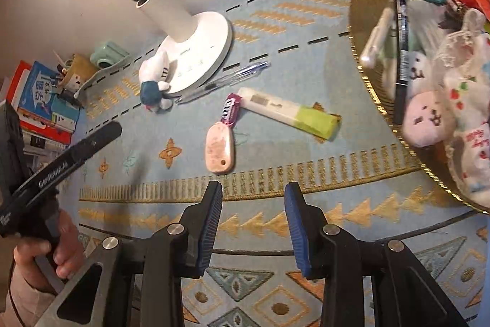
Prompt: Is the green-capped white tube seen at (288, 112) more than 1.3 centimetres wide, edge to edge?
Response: yes

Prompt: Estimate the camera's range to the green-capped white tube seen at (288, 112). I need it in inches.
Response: 9 inches

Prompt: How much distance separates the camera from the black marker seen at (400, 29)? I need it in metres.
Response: 0.12 metres

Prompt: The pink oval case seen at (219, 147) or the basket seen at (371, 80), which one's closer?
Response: the basket

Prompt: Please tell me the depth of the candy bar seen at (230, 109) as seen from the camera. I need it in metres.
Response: 0.25 metres

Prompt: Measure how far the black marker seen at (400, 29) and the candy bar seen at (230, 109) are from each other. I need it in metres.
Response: 0.19 metres

